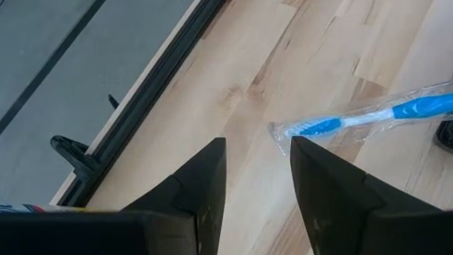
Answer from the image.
fingertips → the blue brush seen at (416,107) (inches)	4
